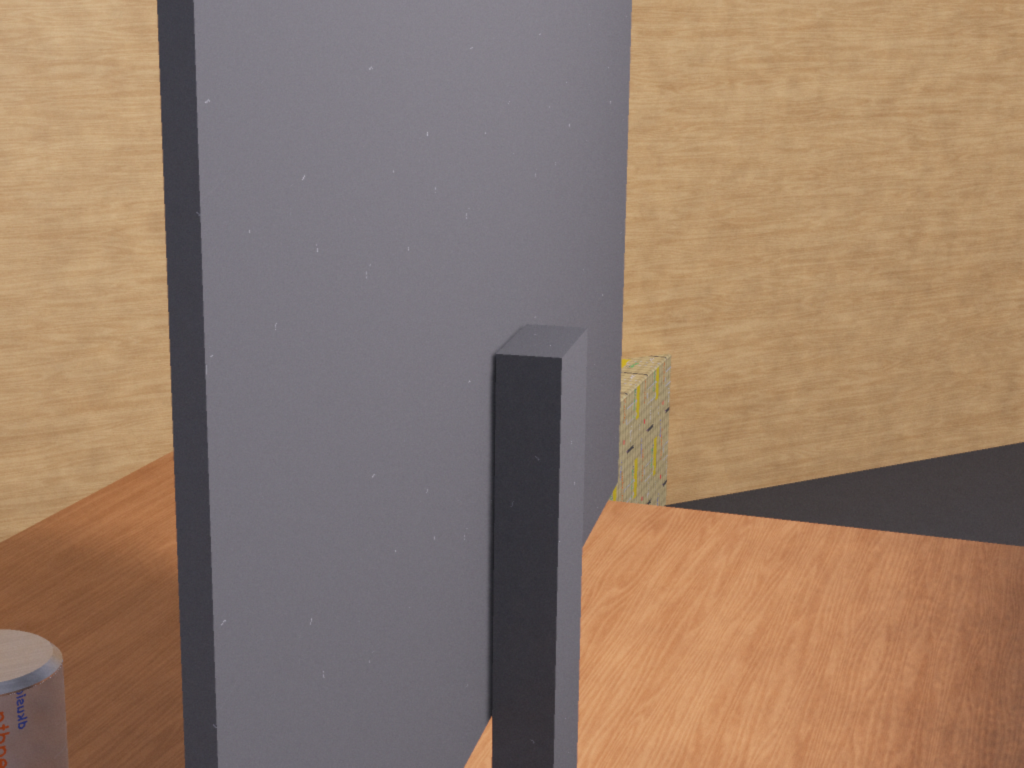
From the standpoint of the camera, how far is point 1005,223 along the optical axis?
14.228 feet

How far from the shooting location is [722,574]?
1.212 metres

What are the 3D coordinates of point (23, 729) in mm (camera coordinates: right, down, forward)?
(-218, 154, 761)

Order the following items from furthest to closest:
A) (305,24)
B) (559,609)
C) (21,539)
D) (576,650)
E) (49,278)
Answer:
1. (49,278)
2. (21,539)
3. (576,650)
4. (559,609)
5. (305,24)

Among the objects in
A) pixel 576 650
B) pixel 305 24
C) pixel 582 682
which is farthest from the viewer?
pixel 582 682

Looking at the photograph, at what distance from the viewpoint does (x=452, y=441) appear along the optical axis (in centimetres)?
58.4

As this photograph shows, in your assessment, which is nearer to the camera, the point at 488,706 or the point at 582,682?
the point at 488,706

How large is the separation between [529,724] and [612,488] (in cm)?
30.8

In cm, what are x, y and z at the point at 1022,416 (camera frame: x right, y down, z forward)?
(135.3, 8.6, 452.3)

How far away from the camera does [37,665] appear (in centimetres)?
77.2

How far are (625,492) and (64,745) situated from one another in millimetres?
2829

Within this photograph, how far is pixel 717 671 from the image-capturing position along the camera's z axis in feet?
3.434

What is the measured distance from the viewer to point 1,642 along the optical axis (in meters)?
0.797

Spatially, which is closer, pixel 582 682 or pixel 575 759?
pixel 575 759

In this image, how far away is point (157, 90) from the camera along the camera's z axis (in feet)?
10.383

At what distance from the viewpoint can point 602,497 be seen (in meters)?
0.929

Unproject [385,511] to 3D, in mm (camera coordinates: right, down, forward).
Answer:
(-38, 38, 508)

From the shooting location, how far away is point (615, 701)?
1003mm

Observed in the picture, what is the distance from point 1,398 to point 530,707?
2.653m

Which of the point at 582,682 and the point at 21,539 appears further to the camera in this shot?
the point at 21,539

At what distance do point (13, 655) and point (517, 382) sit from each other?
0.984 feet

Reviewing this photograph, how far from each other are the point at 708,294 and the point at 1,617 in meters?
2.924

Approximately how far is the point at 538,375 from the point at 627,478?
9.751ft
